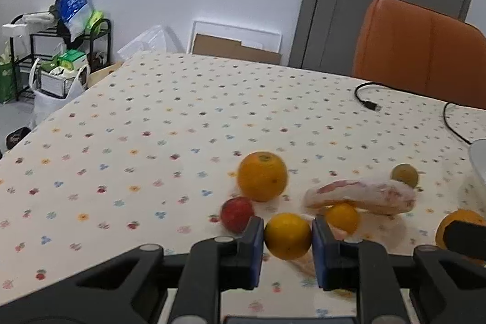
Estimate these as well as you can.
Splitting the picture with one vertical line so the bigger orange @ (x=261, y=172) and the small orange @ (x=342, y=215) land on different sides, which side gets the bigger orange @ (x=261, y=172): left or right?
Answer:
left
If you cut the photo vertically between the small orange @ (x=342, y=215) and the bigger orange @ (x=261, y=172), would the bigger orange @ (x=261, y=172) be on the right-hand piece?
Answer:
no
Which would a tape measure from the camera show a smaller reading for, the bigger orange @ (x=261, y=172) or the brownish-yellow fruit @ (x=287, y=232)?
Answer:
the brownish-yellow fruit
Considering only the brownish-yellow fruit @ (x=287, y=232) and the bigger orange @ (x=261, y=172), is the brownish-yellow fruit @ (x=287, y=232) in the foreground or the background?
Answer:
the foreground
